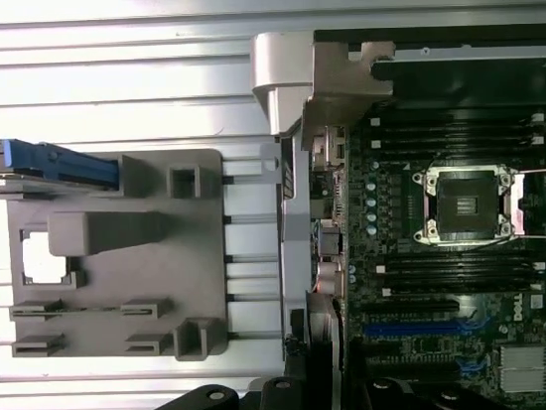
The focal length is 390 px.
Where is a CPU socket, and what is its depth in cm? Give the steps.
Location: (466, 198)
Opposite edges: (424, 205), (510, 205)
Size in pixels = 510 − 424 = 86 px
True size ≈ 8.1 cm
Depth = focal length × true size / size in pixels = 390 × 8.1 / 86 = 36.7 cm
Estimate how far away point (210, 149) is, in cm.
38.8
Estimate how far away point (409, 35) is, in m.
0.218
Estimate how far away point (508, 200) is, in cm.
36.2
